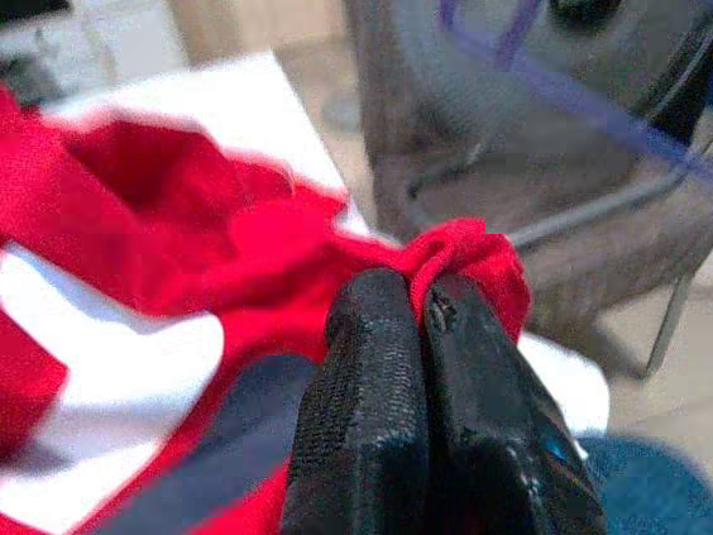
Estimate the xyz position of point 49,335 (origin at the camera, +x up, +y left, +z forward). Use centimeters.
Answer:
(-2.2, 9.8, 16.6)

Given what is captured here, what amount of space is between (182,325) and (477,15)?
525mm

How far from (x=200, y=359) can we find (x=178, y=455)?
0.112 ft

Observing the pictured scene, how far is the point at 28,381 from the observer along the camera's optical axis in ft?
0.514

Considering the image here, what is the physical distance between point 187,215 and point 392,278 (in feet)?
0.613

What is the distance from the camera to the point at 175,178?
0.247m

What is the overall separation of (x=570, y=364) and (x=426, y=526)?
17.5cm

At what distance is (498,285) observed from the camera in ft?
0.315

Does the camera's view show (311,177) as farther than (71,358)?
Yes

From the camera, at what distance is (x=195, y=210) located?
0.814 ft

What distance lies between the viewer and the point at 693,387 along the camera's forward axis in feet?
3.074

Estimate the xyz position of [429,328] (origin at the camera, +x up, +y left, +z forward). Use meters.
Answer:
(-0.009, -0.010, 0.073)

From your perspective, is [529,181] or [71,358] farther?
[529,181]

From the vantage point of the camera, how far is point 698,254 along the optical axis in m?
0.751

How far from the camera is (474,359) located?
2.52 inches

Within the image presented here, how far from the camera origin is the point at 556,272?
26.97 inches

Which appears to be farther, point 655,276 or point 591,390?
point 655,276

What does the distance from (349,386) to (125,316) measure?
5.38 inches

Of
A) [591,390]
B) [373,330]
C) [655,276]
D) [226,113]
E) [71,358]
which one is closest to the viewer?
[373,330]

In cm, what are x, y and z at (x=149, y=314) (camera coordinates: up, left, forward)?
(-1.6, 6.9, 17.4)

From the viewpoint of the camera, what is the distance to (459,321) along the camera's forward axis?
70mm

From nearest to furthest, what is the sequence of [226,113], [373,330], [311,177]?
[373,330] < [311,177] < [226,113]

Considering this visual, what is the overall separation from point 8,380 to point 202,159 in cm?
13.3
